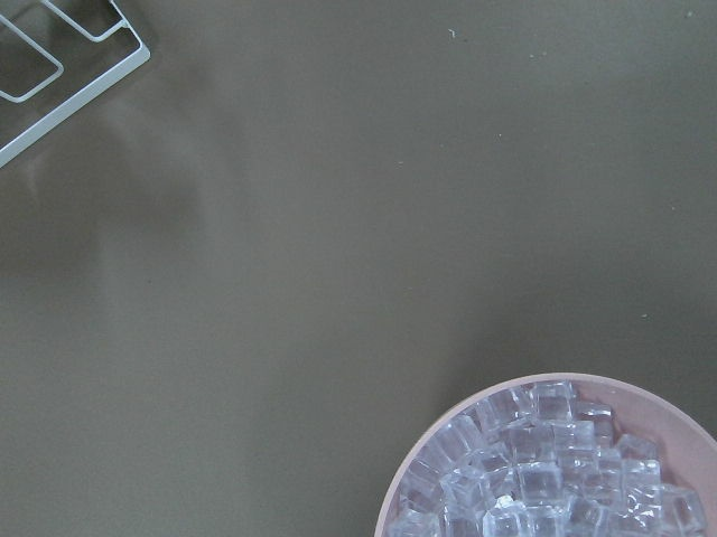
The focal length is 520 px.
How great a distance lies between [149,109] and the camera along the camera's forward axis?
0.386 metres

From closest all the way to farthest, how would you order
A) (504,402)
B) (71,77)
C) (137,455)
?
(504,402) → (137,455) → (71,77)

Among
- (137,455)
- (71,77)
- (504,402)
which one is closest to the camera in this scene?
(504,402)

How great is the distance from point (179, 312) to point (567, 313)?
274 millimetres

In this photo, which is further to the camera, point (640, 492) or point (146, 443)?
point (146, 443)

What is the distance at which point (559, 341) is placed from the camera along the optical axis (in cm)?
36.4

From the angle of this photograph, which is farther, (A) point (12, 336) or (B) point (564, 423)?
(A) point (12, 336)

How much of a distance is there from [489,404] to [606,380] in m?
0.061

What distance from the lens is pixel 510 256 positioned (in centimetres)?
37.0

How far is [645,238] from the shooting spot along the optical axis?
1.211ft

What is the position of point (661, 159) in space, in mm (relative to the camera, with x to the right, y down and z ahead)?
(217, -81, 374)

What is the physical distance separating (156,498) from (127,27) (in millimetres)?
343

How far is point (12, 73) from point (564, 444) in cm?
46.1

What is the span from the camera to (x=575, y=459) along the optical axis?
0.296 meters

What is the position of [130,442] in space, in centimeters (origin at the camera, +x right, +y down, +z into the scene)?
(-16.0, 12.0, 36.4)

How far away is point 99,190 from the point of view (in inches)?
15.02

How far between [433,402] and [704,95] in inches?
11.68

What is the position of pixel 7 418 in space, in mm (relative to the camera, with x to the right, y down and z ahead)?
(-250, 105, 368)

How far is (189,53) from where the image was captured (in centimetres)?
38.9

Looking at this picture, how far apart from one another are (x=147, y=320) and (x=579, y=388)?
0.287 metres

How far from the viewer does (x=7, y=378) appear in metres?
0.371

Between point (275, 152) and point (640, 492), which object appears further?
point (275, 152)

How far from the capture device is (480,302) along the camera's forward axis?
36.8 centimetres
